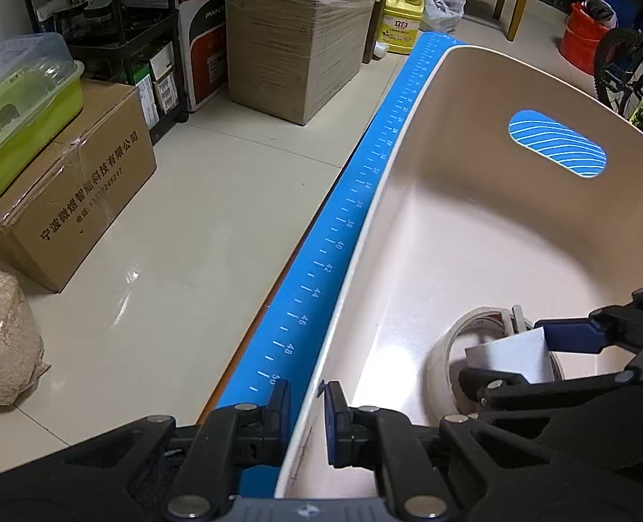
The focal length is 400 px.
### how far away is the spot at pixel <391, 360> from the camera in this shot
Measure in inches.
Close to 8.8 inches.

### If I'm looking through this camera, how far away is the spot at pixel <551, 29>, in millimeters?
Estimated at 1920 millimeters.

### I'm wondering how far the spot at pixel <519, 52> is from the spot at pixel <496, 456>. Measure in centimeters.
Roughly 203.4 centimeters in a straight line.

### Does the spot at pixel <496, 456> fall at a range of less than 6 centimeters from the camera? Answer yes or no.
No

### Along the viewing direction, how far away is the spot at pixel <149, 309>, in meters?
I'd say 0.715 meters.

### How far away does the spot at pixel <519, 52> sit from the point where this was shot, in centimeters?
Maybe 156.6 centimeters.

